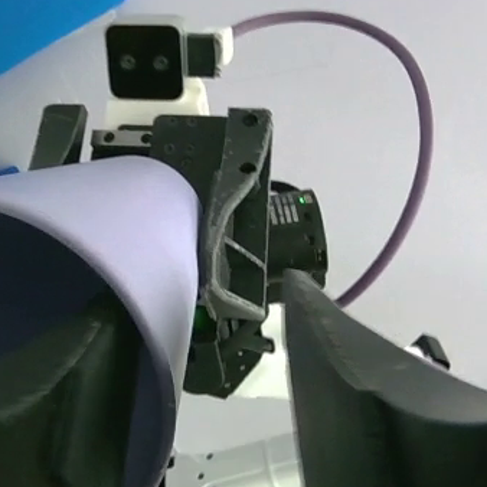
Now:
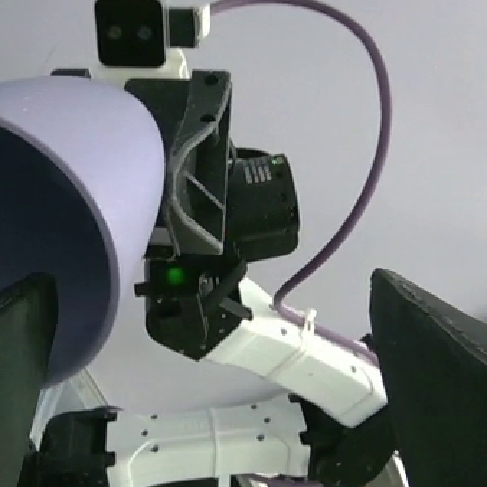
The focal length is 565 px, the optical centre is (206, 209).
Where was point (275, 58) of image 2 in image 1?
[338, 119]
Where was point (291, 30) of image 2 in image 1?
[352, 93]
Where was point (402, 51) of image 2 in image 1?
[465, 106]
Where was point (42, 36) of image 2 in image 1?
hidden
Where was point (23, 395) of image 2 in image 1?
on the gripper
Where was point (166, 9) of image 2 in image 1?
moved
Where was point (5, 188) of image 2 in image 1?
moved
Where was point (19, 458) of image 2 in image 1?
on the gripper
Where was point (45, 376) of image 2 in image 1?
on the gripper
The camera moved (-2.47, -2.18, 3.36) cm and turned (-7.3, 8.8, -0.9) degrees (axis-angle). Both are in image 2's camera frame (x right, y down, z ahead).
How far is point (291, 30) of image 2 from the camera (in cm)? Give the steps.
In image 1: (352, 93)
Lens distortion: small
With the camera's turn undone = (352, 93) rotated by (7.3, -8.8, 0.9) degrees = (268, 22)
Disparity in x = 268 - 291 = -23 px
Pixels from centre = 268 - 206 = 62 px
Depth = (focal length * move right - pixels from centre * move ahead) / disparity = (565 * (-2.47) - 62 * 3.36) / (-23) = (-1395.55 - 208.32) / (-23) = -1603.87 / (-23) = 69.7 cm
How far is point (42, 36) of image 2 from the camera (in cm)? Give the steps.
In image 1: hidden, so can't triangulate
Depth by eye ~ 71.3 cm
